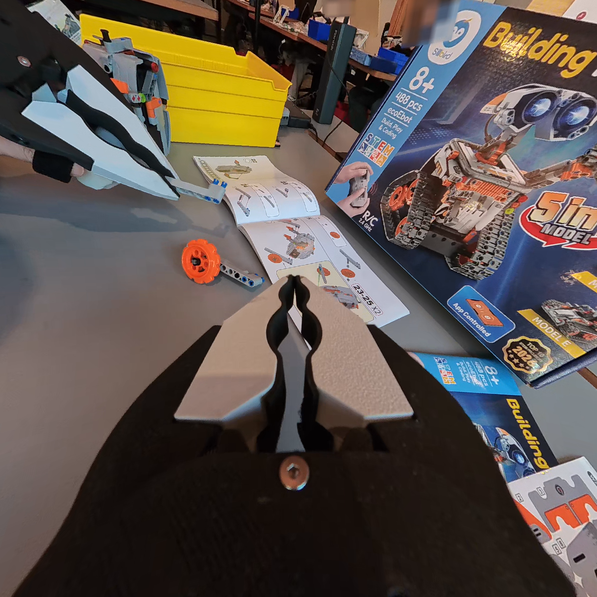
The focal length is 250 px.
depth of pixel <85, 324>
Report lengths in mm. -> 190 mm
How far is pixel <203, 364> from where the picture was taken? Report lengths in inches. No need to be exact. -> 3 in
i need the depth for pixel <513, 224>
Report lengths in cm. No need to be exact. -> 22 cm
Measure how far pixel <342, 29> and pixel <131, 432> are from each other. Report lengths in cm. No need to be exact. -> 77 cm
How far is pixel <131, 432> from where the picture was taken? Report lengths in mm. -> 61 mm
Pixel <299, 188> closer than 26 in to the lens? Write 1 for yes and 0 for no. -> 1
